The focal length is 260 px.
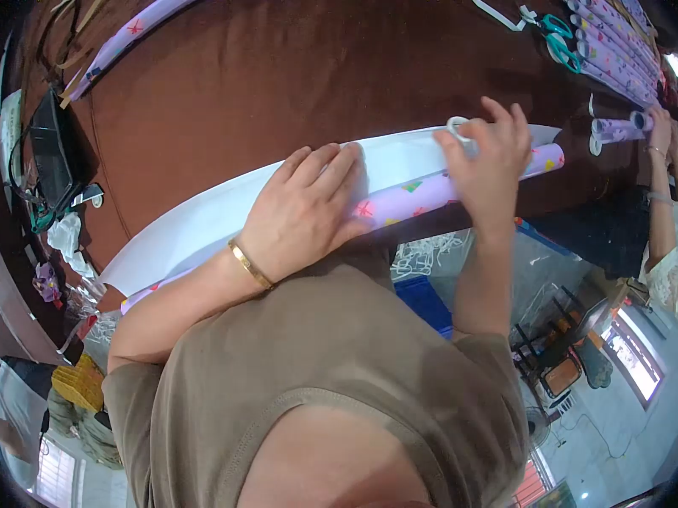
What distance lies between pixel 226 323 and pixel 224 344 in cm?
2.1

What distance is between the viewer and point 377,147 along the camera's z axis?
256 mm

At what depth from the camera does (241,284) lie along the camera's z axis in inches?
8.42

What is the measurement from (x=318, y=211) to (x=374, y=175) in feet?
0.312

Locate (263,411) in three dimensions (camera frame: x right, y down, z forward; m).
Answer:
(-0.052, 0.108, 0.148)

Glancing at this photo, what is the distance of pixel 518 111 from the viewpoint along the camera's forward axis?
0.206 metres

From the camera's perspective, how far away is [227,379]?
0.160m

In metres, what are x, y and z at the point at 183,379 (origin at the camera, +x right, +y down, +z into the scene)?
(-0.120, 0.097, 0.157)

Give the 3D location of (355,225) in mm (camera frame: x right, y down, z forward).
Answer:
(17, -29, 257)

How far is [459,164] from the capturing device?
0.228 m

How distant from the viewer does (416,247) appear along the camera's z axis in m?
1.267

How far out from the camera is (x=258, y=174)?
9.85 inches

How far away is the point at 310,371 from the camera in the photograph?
0.545 feet

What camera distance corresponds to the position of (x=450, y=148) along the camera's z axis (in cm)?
22.8
